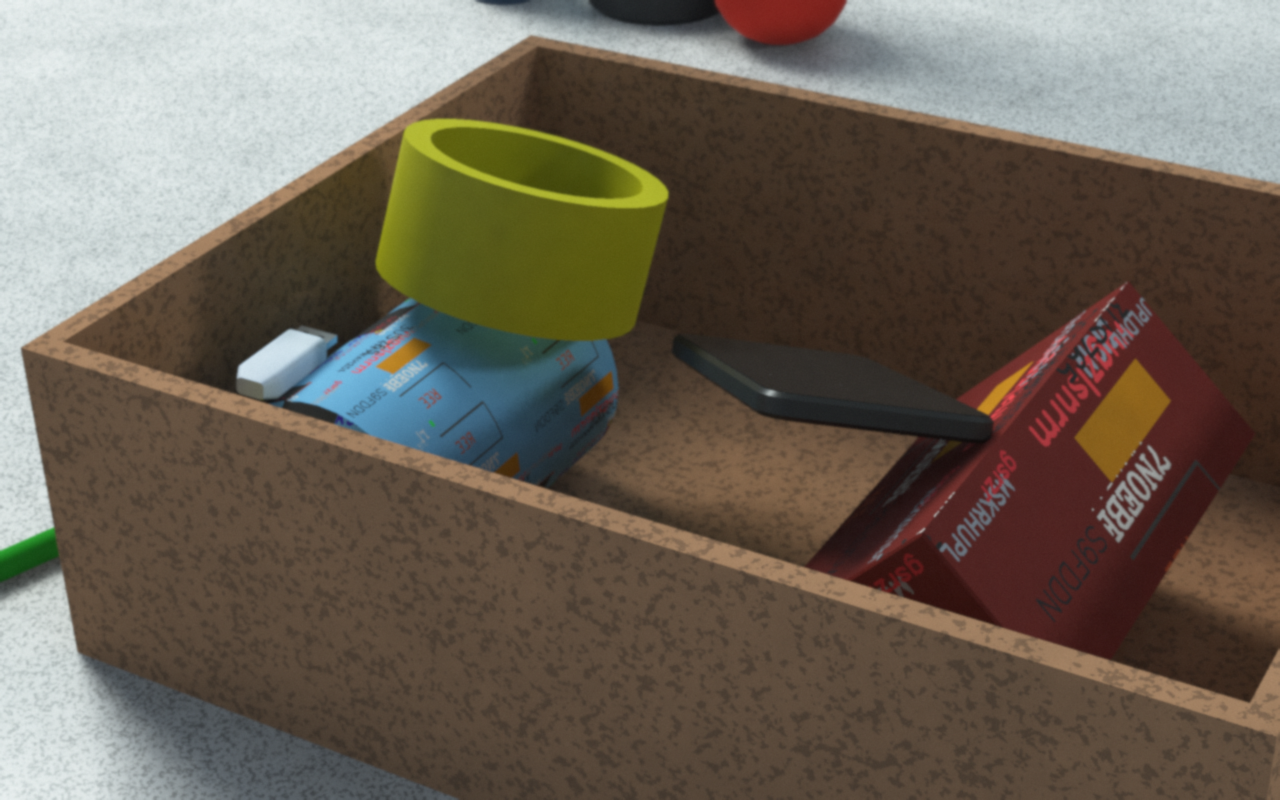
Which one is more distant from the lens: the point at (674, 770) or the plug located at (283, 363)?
the plug located at (283, 363)

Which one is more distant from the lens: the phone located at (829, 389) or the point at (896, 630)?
the phone located at (829, 389)

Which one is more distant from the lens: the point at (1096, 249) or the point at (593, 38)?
the point at (593, 38)

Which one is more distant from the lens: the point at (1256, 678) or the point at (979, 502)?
the point at (1256, 678)

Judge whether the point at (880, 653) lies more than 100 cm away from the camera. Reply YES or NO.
NO

